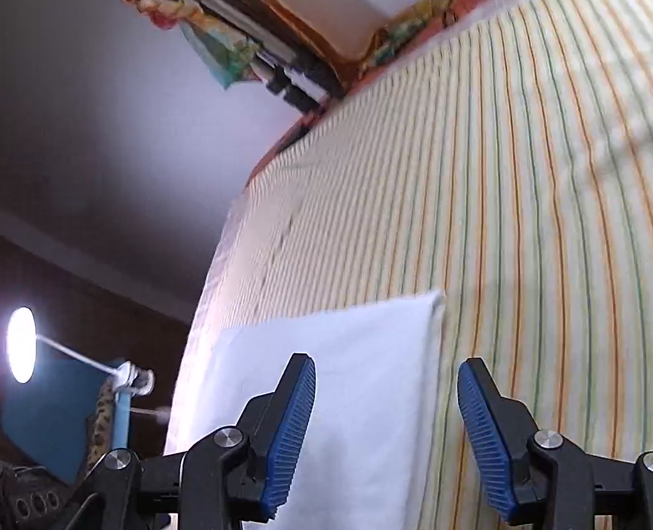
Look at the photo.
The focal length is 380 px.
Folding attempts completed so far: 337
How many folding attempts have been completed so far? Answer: A total of 337 folding attempts have been completed so far.
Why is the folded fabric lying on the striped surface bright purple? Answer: The folded fabric on the striped surface is white, not bright purple.
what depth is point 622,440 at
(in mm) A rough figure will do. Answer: 71 mm
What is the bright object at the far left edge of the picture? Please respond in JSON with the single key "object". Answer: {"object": "lamp"}
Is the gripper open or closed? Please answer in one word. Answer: Open
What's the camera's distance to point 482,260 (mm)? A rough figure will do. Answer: 147 mm
